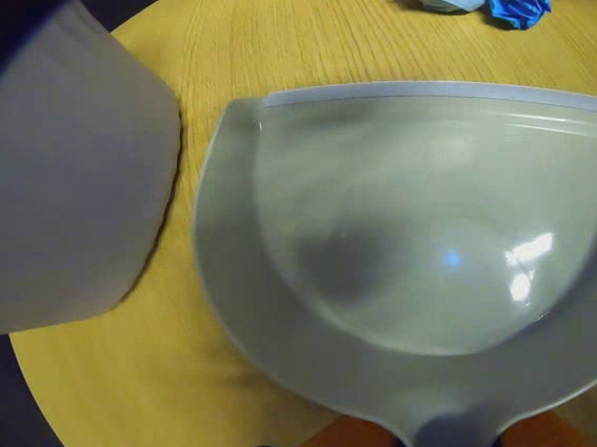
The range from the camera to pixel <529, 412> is 3 inches.
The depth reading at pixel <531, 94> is 5 inches.
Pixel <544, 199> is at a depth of 5 inches.
